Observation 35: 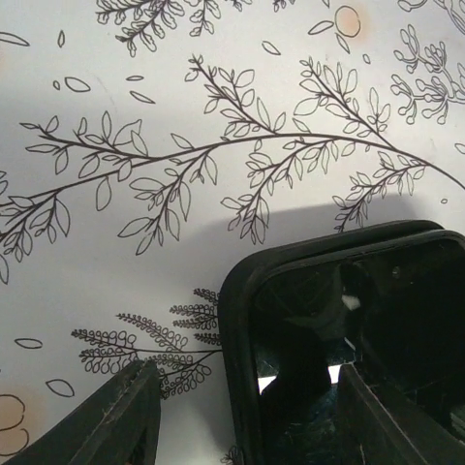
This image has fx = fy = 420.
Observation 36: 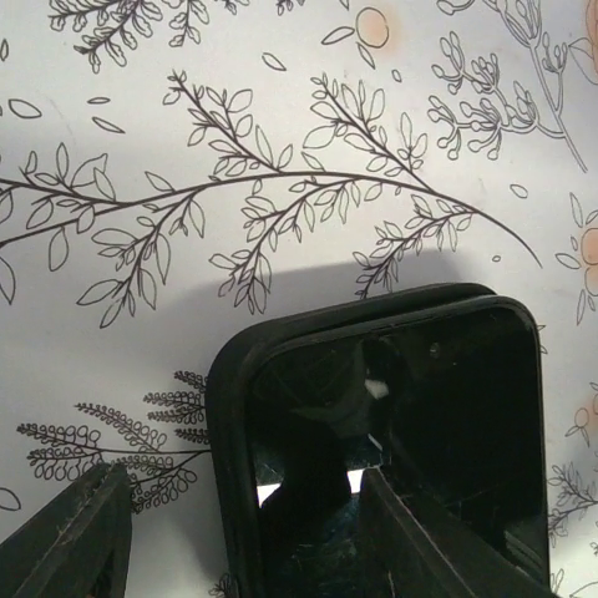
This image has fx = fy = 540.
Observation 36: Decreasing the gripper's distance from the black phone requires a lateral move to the right.
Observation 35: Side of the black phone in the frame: right.
